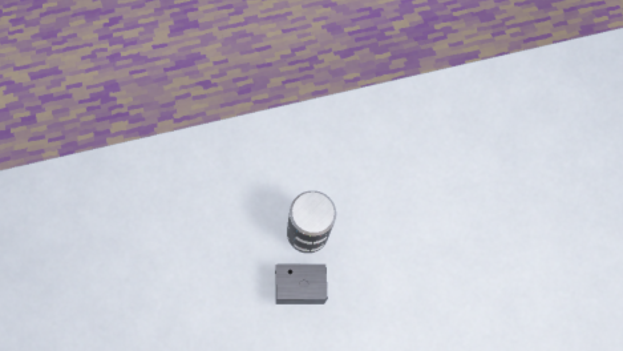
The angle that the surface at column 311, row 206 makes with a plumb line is 90°.
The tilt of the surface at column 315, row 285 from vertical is 89°.
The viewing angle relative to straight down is 20°.
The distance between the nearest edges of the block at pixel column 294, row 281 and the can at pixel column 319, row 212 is 26mm.
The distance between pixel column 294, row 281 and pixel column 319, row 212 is 115mm.
